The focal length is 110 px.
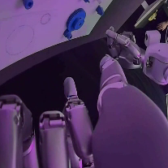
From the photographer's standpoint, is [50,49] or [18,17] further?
[50,49]

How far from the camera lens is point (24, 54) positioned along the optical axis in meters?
0.240

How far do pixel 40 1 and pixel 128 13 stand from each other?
59.1 centimetres

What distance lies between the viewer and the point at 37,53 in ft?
0.944

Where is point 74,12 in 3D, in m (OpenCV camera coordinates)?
(-0.027, -0.144, 0.260)

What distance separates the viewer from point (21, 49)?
218mm

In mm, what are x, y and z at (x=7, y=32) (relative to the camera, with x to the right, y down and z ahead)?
(-130, -73, 159)

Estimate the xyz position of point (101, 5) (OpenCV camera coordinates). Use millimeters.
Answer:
(49, -202, 323)

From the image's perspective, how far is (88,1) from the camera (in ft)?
0.760

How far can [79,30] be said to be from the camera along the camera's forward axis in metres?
0.361

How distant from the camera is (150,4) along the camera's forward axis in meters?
1.316

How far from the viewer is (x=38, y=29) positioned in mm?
218

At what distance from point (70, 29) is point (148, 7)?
1.590 metres

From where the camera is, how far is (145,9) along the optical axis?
1338 mm

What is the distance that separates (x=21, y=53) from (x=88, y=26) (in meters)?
0.251

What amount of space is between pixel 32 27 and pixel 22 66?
10.9 centimetres

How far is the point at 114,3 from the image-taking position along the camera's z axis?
37.3cm

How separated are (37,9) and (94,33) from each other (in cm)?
36.1

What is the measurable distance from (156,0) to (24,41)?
72.45 inches
